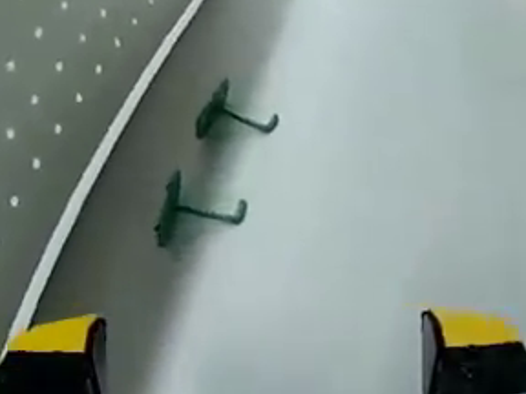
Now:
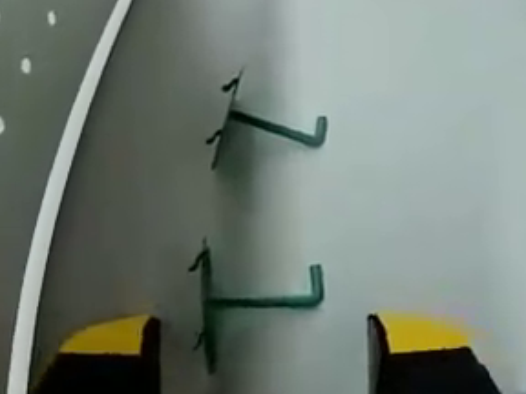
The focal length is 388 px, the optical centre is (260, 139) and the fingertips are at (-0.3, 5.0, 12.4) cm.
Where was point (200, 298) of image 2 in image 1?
[165, 204]
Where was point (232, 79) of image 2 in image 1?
[222, 82]
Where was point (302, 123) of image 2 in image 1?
[263, 117]
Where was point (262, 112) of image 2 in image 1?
[239, 109]
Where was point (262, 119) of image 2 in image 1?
[236, 113]
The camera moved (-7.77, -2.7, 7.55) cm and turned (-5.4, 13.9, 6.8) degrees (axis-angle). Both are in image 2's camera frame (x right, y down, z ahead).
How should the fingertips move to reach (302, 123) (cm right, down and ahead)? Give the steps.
Same point in image 1: (263, 117)
Lens distortion: small
Without the rotation = (263, 117) rotated by (5.4, -13.9, -6.8) degrees = (162, 84)
Shift in x = 162 - 302 = -140 px
Pixels from centre = 162 - 260 = -98 px
Depth = (focal length * move right - pixels from centre * move ahead) / shift = (388 * (-7.77) - (-98) * 7.55) / (-140) = (-3014.76 - (-739.9)) / (-140) = -2274.86 / (-140) = 16.2 cm
Right of the camera = (x - centre x) * depth / focal length = (302 - 260) * 16.2 / 388 = 1.8 cm
Down from the camera = (y - centre y) * depth / focal length = (123 - 139) * 16.2 / 388 = -0.7 cm
From the fingertips = (right, down, depth) - fingertips = (1.8, -0.7, 16.2) - (-0.3, 5.0, 12.4) = (2.1, -5.7, 3.8) cm
Between the fingers? no
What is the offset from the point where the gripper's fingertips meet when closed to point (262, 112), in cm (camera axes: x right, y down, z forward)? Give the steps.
Same point in image 1: (239, 109)
Lens distortion: small
Without the rotation = (239, 109) rotated by (5.4, -13.9, -6.8) degrees = (135, 78)
Shift in x = 135 - 262 = -127 px
Pixels from centre = 135 - 260 = -125 px
Depth = (focal length * move right - pixels from centre * move ahead) / shift = (388 * (-7.77) - (-125) * 7.55) / (-127) = (-3014.76 - (-943.75)) / (-127) = -2071.01 / (-127) = 16.3 cm
Right of the camera = (x - centre x) * depth / focal length = (262 - 260) * 16.3 / 388 = 0.1 cm
Down from the camera = (y - centre y) * depth / focal length = (112 - 139) * 16.3 / 388 = -1.1 cm
From the fingertips = (right, down, depth) - fingertips = (0.1, -1.1, 16.3) - (-0.3, 5.0, 12.4) = (0.4, -6.1, 3.9) cm
Between the fingers? no
